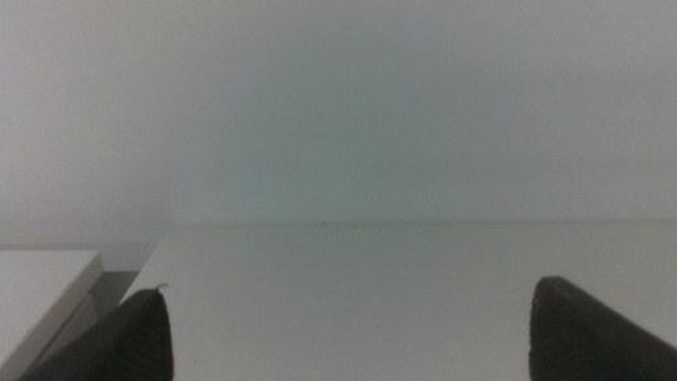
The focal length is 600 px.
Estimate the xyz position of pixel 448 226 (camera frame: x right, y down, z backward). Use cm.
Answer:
(12.1, 3.9, -65.9)

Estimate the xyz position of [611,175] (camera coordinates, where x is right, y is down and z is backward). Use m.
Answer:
(0.290, -0.016, -0.640)

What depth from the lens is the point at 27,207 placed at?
2.210 feet

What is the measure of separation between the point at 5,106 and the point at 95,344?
0.63 meters

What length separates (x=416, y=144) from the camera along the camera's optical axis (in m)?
0.63

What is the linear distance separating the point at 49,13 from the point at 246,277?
32.8 centimetres

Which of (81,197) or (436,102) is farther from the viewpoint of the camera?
(81,197)

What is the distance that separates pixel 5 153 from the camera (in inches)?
25.52

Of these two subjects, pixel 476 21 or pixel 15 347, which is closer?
pixel 15 347

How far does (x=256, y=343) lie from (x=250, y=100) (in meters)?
0.26

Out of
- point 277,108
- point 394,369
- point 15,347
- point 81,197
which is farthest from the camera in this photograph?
point 81,197

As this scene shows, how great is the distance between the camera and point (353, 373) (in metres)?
0.44

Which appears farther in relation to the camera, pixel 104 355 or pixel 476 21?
pixel 476 21

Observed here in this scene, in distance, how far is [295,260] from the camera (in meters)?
0.60

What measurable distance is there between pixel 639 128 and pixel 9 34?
647mm

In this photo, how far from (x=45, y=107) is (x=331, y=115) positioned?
11.88 inches

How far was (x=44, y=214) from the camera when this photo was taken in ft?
2.22

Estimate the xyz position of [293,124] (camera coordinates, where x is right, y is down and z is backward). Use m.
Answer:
(-0.048, -0.070, -0.626)

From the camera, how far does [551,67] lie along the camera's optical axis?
596 millimetres

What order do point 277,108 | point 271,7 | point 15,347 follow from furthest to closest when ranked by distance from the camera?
point 277,108 > point 271,7 > point 15,347

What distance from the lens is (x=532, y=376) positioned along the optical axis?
0.12 meters

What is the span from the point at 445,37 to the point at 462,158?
0.425 feet

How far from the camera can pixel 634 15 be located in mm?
574
